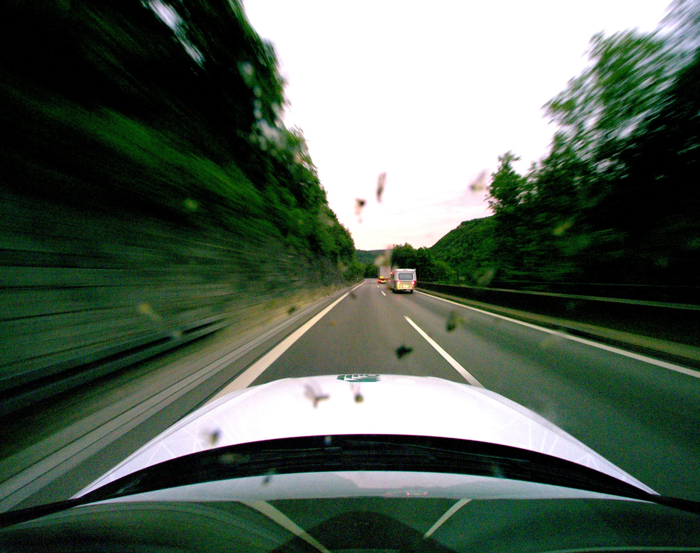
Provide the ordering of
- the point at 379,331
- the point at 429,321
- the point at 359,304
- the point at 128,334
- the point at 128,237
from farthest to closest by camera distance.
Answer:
the point at 359,304 → the point at 429,321 → the point at 379,331 → the point at 128,237 → the point at 128,334

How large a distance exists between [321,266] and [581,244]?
1862 cm

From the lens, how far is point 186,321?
195 inches

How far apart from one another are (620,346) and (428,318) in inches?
192

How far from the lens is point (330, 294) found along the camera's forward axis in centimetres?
2203

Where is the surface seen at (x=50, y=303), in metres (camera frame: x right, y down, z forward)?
(-3.57, 0.33, 3.07)

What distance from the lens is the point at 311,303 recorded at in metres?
15.0

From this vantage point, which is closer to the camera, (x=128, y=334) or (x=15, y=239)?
(x=15, y=239)

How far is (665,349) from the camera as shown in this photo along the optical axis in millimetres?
4871

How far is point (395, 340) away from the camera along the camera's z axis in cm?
627

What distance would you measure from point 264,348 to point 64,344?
10.2ft

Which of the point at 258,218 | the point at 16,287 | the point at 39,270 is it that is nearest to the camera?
the point at 16,287

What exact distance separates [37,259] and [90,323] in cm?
90

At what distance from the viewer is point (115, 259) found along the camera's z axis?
405 cm

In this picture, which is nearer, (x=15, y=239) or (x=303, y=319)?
(x=15, y=239)

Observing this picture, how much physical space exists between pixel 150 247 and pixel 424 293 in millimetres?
20565

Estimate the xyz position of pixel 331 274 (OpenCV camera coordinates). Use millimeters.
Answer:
(-2479, -13, 27794)

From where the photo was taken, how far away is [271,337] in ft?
21.7

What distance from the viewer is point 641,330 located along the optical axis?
5825mm

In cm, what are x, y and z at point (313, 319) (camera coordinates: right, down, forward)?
(-145, 157, 925)

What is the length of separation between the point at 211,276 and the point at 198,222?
155 cm

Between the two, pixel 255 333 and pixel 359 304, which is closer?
pixel 255 333

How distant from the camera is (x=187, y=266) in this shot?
5.66 metres
